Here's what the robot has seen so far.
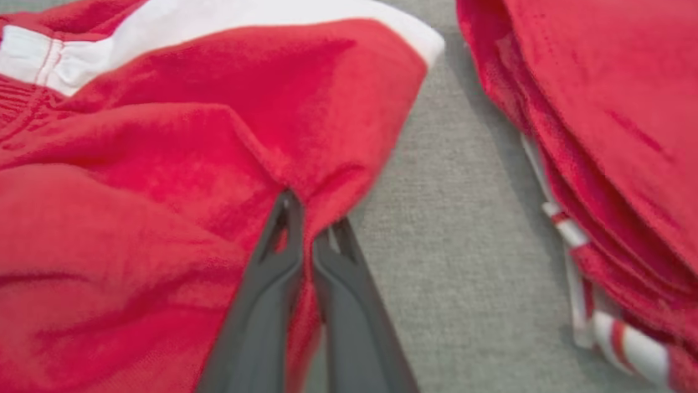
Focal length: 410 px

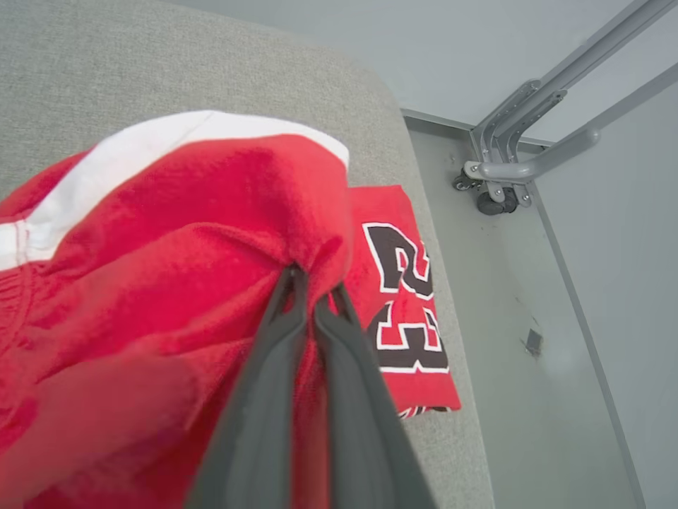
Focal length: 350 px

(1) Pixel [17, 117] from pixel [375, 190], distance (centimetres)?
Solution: A string stretched from pixel [17, 117] to pixel [375, 190] would measure 20.7 cm.
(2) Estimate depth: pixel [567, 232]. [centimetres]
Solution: The estimated depth of pixel [567, 232] from the camera is 86.6 cm.
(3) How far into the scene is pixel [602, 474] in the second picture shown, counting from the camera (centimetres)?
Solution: By my estimate, pixel [602, 474] in the second picture shown is 70.0 cm from the camera.
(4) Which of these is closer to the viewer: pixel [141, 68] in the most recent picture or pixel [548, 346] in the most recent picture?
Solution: Between pixel [141, 68] in the most recent picture and pixel [548, 346] in the most recent picture, the lens is nearest to pixel [141, 68] in the most recent picture.
